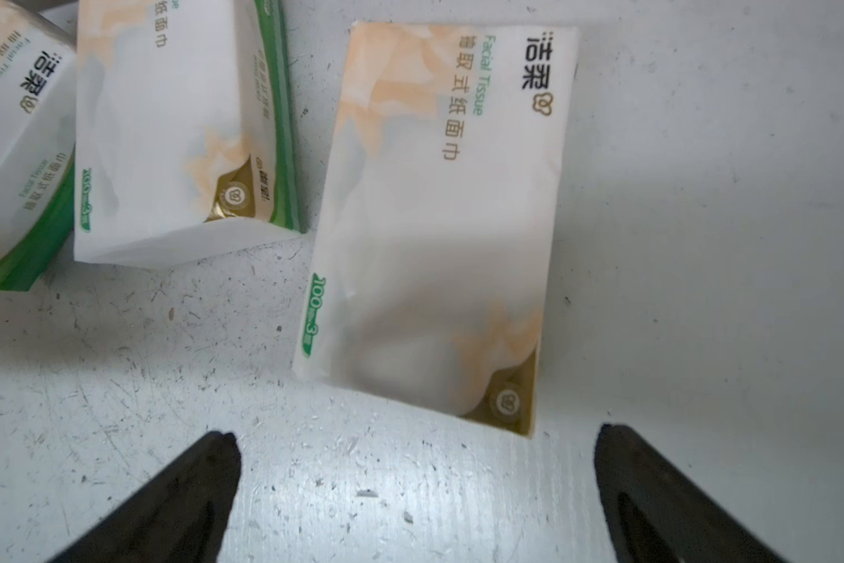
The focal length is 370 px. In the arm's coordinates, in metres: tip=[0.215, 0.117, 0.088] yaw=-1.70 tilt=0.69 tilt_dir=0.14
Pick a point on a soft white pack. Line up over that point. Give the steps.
Soft white pack: pixel (439, 214)
Spot straight below the gripper: (429, 422)
Gap right in the picture ~ 0.004 m
Gap up in the picture ~ 0.068 m
Picture right, in the arm's axes = (cos(yaw), sin(yaw)) = (cos(-1.70), sin(-1.70)) = (-0.129, -0.992)
Picture up, in the arm's axes = (-sin(yaw), cos(yaw)) = (0.992, -0.129)
Move = gap right * picture right + gap up * picture up = 0.004 * (-0.129, -0.992) + 0.068 * (0.992, -0.129) = (0.067, -0.013) m
Target = tip + move = (0.215, 0.117) + (0.067, -0.013) = (0.282, 0.104) m
Length of the move = sqrt(0.067**2 + (-0.013)**2) = 0.068 m
Lined up before moving (within 0.02 m)? 0.068 >= 0.02, so no
